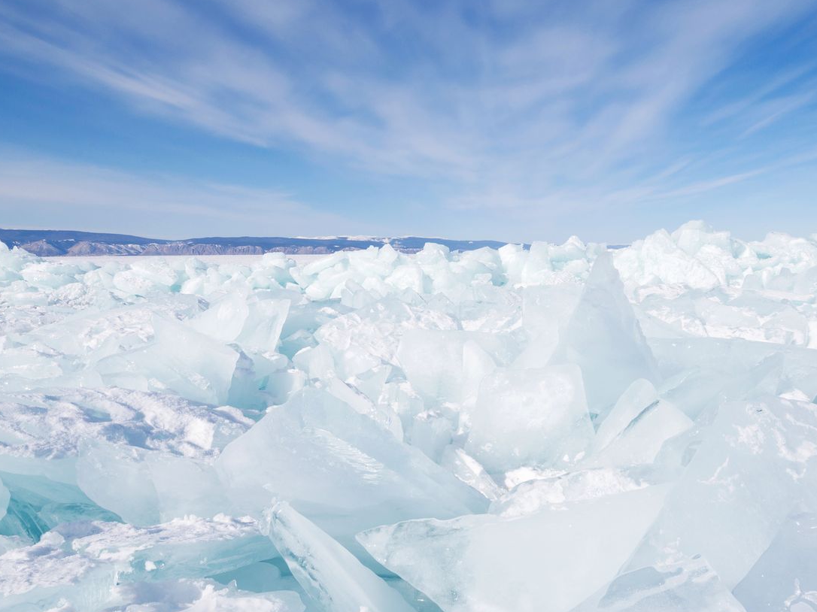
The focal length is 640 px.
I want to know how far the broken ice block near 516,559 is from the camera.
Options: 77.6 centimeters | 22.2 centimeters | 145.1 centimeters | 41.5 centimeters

145.1 centimeters

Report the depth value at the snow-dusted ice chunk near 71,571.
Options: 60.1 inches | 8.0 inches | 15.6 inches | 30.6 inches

60.1 inches

